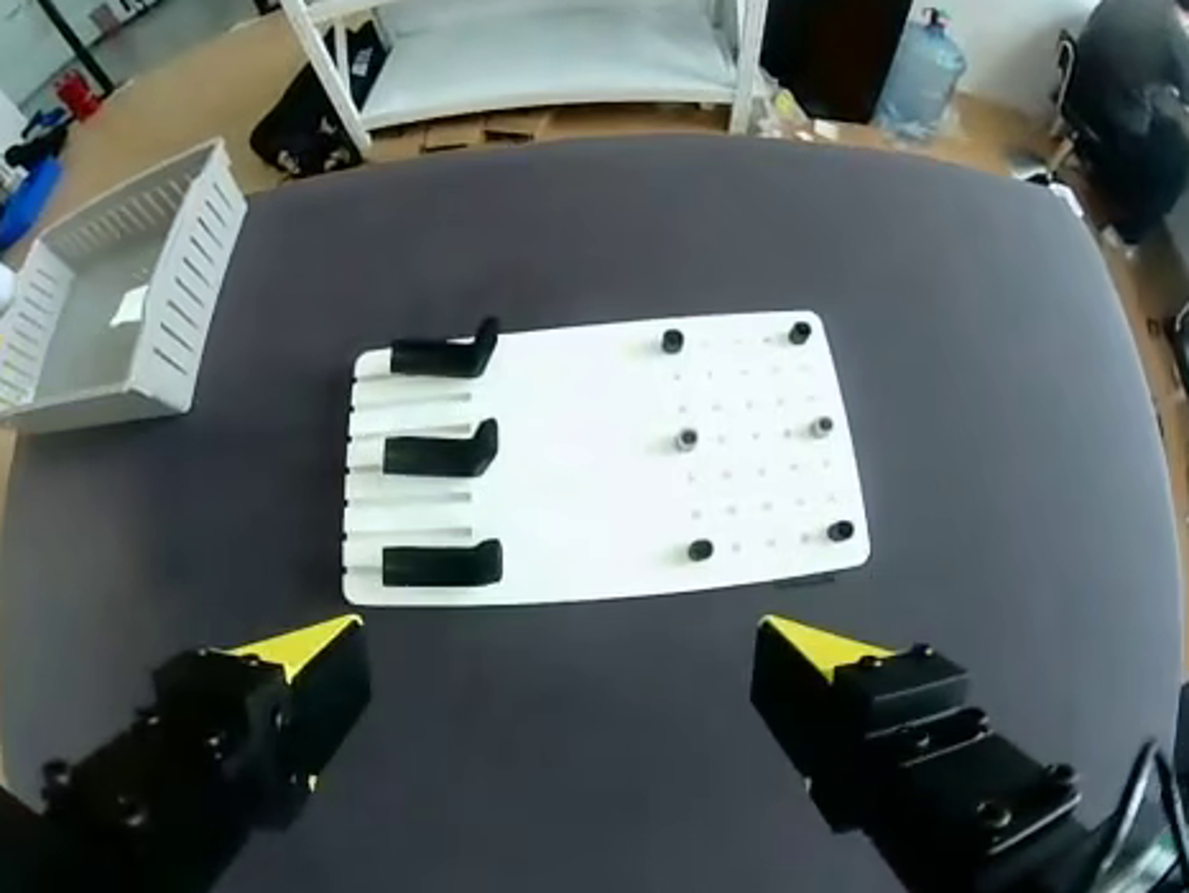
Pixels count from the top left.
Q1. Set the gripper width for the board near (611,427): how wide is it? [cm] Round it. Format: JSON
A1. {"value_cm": 16}

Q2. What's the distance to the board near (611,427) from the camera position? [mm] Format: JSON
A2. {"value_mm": 300}

